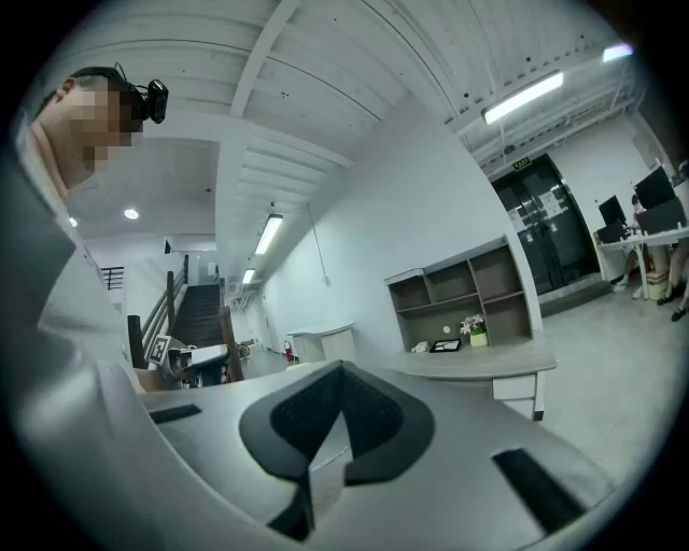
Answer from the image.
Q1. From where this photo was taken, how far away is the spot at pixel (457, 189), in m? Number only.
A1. 0.89

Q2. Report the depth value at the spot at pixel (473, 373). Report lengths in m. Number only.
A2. 0.53

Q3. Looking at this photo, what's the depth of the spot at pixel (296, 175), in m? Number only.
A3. 1.75

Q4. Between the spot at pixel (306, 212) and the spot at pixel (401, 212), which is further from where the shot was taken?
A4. spot at pixel (306, 212)

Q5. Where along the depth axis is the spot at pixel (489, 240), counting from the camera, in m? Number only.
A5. 0.79

